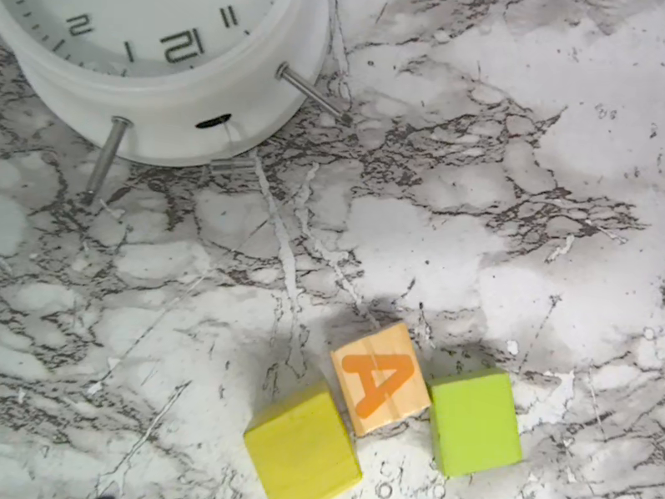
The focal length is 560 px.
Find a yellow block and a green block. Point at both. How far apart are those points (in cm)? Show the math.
Yellow block: pixel (299, 446), depth ≈ 18.1 cm
Green block: pixel (471, 400), depth ≈ 20.5 cm
Difference across the image ≈ 5.9 cm
Depth difference = 20.5 − 18.1 = 2.4 cm
Distance = √(difference across the image² + depth difference²) = √(5.9² + 2.4²) = 6.4 cm
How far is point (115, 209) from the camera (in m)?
0.21
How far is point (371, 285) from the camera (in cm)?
22.1
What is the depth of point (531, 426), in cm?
22.2
